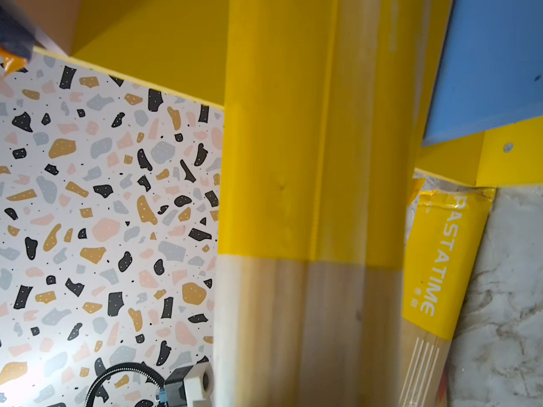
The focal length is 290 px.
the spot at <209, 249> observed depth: 81 cm
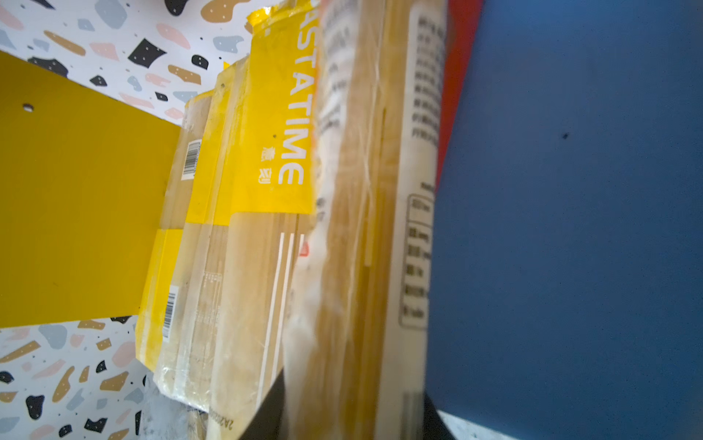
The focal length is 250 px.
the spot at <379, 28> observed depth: 8 cm
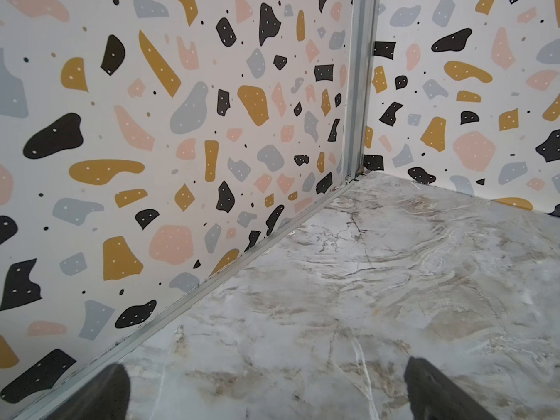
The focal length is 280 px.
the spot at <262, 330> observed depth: 27 cm
